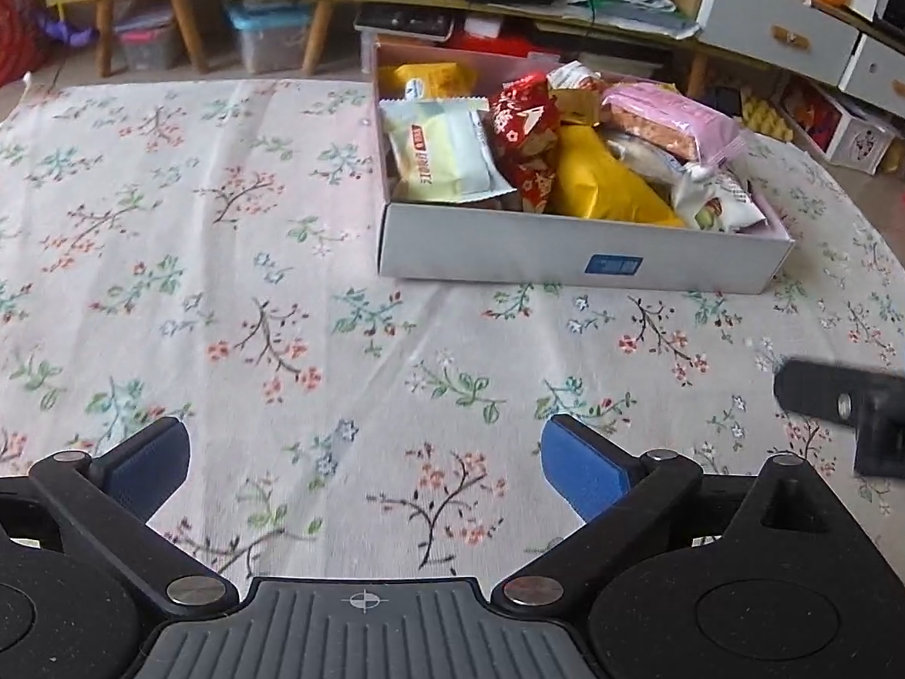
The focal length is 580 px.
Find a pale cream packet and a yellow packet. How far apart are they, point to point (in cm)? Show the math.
Pale cream packet: at (443, 158), depth ≈ 29.0 cm
Yellow packet: at (606, 181), depth ≈ 29.3 cm
Gap across the image ≈ 9.2 cm
Depth gap = 29.3 - 29.0 = 0.3 cm
Distance = √(gap across the image² + depth gap²) = √(9.2² + 0.3²) = 9.2 cm
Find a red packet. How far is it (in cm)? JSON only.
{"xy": [529, 135], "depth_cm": 29.7}
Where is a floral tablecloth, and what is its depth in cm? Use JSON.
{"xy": [134, 290], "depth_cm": 28.2}
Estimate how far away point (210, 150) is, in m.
0.37
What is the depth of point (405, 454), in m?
0.23
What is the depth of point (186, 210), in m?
0.33
